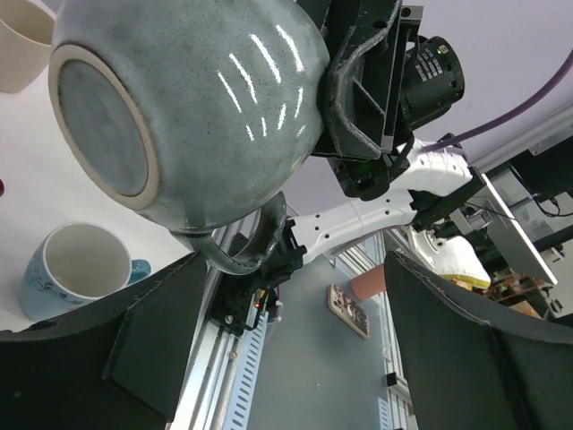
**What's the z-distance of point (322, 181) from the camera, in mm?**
840 millimeters

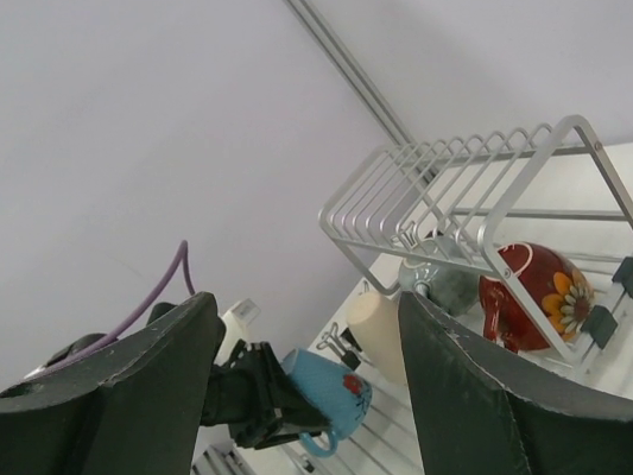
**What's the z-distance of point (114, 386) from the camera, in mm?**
75 millimeters

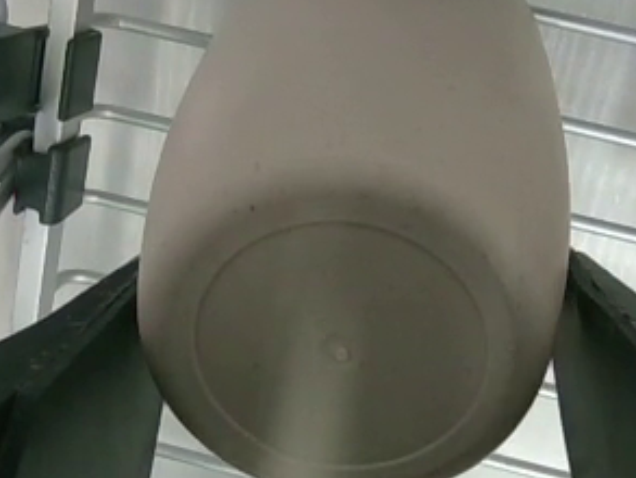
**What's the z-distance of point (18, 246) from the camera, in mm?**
276 millimeters

